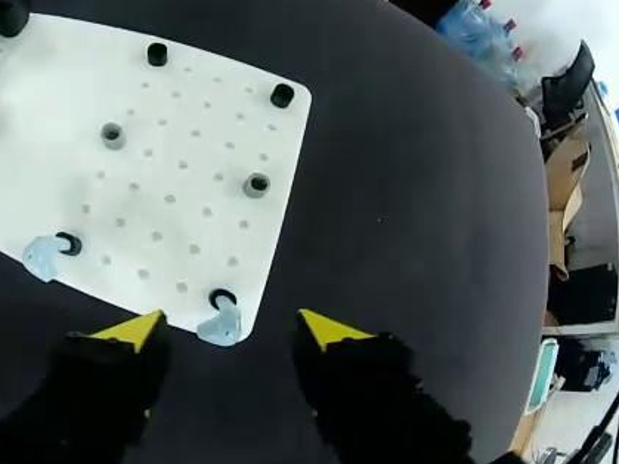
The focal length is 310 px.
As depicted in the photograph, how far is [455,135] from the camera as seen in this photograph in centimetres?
25.2

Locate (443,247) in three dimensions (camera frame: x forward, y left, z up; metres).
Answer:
(0.220, -0.102, -0.013)

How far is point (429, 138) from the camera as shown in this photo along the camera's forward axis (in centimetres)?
23.5

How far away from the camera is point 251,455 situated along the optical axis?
0.144m

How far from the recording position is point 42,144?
117 millimetres

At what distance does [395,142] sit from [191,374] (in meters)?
0.199

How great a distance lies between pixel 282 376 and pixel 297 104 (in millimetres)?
160

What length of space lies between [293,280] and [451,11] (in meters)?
1.824

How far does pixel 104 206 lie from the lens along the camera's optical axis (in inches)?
5.09

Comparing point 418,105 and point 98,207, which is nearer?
point 98,207

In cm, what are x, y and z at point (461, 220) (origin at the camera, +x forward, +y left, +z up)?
(23.4, -12.6, 0.6)

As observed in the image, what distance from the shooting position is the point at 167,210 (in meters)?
0.143

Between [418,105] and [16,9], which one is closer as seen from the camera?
[16,9]

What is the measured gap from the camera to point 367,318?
0.184 meters

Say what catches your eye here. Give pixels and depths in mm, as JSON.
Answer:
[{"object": "small pale blue earbud", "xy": [220, 328], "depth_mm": 114}]

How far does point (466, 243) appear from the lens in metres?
0.233

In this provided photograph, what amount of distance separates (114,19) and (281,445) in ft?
0.974
